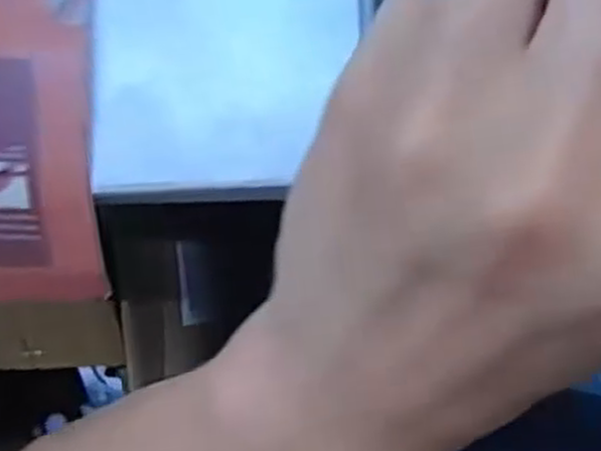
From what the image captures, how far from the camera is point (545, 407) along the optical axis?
16.02 inches

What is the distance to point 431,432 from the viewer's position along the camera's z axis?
0.474ft

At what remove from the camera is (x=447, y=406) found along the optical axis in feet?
0.453

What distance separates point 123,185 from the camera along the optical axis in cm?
28.2

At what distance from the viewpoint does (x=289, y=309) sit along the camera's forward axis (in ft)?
0.498

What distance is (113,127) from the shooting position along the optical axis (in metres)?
0.276

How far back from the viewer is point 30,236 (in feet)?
0.966

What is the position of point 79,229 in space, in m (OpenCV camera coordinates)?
(-0.078, 0.001, 0.289)

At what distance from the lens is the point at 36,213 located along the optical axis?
28.9 cm

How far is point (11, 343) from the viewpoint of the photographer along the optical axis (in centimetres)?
56.5
